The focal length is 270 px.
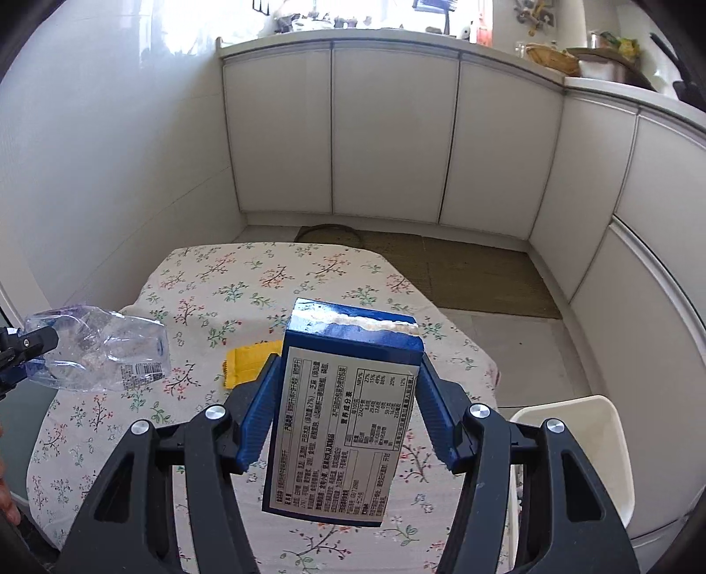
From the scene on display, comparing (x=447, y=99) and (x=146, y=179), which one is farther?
(x=447, y=99)

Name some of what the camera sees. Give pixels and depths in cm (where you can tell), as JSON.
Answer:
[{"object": "blue carton", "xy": [343, 424], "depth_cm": 9.6}, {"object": "white bin", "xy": [602, 446]}, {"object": "floral cloth", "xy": [220, 282], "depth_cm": 40.6}, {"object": "yellow snack wrapper", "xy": [247, 362], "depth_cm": 27.8}, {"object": "brown mat", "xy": [476, 273], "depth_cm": 87.4}]

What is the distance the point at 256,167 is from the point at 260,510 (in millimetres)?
1016

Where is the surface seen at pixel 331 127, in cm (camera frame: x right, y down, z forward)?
(-5.4, -54.3, 77.7)

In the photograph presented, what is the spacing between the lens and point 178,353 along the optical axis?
0.309 metres

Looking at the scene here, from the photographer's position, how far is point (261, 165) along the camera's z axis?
2.934 ft

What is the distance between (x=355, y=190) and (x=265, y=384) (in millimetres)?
924

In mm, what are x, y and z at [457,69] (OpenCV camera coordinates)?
(337, -686, 576)

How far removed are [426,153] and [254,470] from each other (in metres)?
0.925

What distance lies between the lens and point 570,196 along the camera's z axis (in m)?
0.615

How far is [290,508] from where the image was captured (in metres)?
0.085

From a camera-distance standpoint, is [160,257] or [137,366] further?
[160,257]

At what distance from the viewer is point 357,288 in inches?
16.25

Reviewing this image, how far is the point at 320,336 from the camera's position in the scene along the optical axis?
105mm

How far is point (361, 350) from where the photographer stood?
0.340 ft

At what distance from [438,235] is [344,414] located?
40.08 inches

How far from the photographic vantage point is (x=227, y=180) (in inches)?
35.44

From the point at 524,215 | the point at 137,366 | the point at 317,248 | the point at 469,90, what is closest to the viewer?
the point at 137,366
